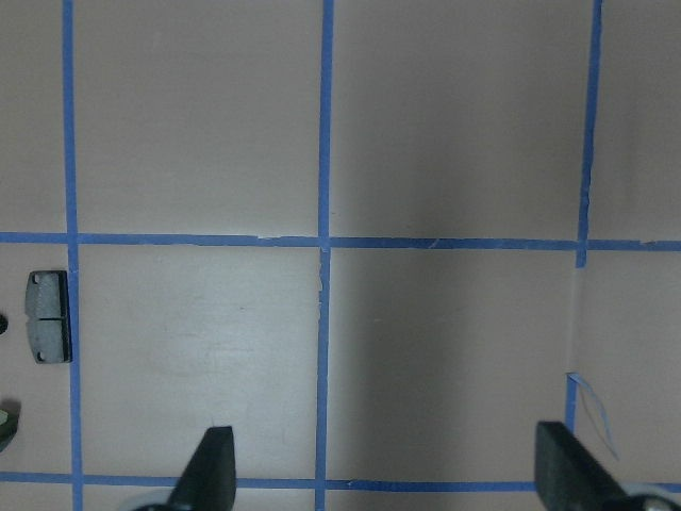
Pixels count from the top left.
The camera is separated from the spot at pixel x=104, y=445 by 48cm.
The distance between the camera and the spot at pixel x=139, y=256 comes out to 47cm.
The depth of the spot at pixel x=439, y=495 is 48cm.
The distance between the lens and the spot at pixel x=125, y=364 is 48cm.
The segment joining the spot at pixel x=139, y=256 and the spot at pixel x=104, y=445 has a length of 19cm.
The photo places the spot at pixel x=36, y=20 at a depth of 45cm.
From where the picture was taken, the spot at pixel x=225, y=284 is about 47cm away.
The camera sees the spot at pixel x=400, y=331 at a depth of 47cm.
